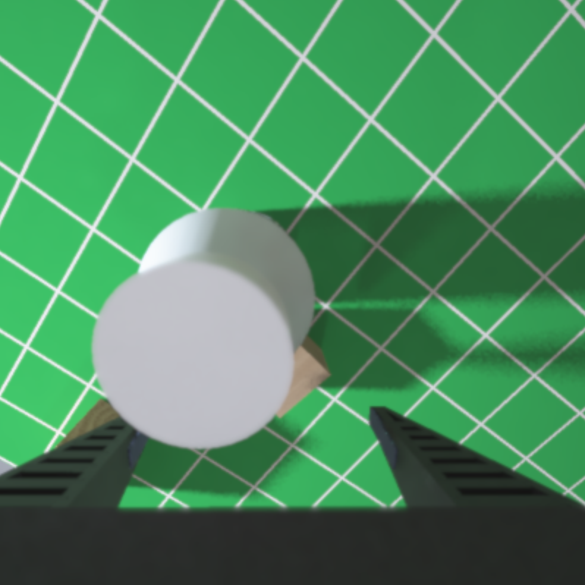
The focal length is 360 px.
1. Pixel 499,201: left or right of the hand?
Going by the photo, right.
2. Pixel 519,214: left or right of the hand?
Going by the photo, right.
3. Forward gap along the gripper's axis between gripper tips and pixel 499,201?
It's 5.6 centimetres.
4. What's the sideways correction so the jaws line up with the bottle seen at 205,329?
Close to 0.8 centimetres left.
